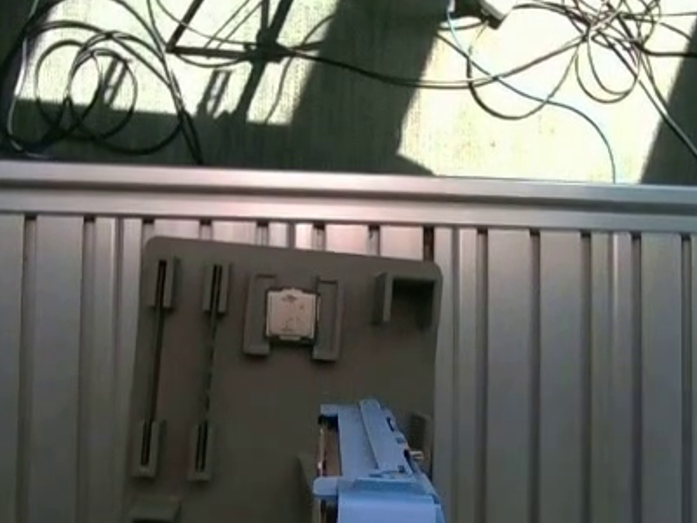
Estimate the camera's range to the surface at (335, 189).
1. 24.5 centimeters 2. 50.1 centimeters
2. 50.1 centimeters

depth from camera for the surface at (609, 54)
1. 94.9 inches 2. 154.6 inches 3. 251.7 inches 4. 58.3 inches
4. 58.3 inches

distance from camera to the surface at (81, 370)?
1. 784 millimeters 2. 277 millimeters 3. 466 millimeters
3. 466 millimeters

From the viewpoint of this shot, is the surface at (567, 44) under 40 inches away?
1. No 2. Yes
1. No

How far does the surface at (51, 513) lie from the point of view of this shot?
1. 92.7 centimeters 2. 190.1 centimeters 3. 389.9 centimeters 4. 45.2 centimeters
4. 45.2 centimeters

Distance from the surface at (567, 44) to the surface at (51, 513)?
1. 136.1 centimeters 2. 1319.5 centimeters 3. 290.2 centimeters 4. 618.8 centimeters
1. 136.1 centimeters

